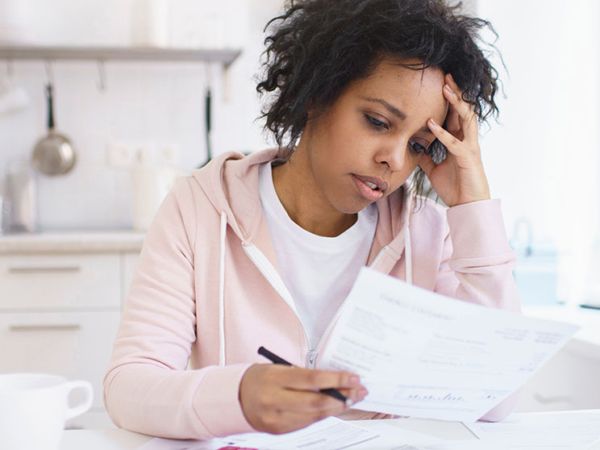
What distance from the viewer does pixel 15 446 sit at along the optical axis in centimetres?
56

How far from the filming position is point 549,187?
84.0 inches

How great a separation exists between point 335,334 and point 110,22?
2350 mm

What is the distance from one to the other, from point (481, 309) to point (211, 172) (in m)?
0.57

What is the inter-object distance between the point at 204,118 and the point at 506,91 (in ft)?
3.94

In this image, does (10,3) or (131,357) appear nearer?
(131,357)

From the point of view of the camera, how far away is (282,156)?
1138 mm

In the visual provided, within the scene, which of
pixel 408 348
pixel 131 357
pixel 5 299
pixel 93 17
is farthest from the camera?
pixel 93 17

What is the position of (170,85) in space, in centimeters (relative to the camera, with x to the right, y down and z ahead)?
(-54, -58, 261)

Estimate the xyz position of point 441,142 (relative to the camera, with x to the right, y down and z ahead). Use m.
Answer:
(0.22, -0.13, 1.00)

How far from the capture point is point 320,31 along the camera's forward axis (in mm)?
964

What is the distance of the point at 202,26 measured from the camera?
8.55ft

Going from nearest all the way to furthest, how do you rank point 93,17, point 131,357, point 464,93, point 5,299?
point 131,357 < point 464,93 < point 5,299 < point 93,17

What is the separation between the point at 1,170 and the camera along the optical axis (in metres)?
2.53

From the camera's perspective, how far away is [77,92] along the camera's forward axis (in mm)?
2551

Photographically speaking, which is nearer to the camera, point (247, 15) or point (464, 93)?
point (464, 93)

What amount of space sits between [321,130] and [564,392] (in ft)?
3.37

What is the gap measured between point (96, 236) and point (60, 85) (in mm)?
793

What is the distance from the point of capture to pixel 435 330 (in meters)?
0.60

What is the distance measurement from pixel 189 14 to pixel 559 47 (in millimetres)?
1444

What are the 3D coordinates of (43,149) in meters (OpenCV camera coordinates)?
(-1.02, -0.30, 2.49)

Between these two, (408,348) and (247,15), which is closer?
(408,348)

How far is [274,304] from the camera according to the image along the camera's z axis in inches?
39.1
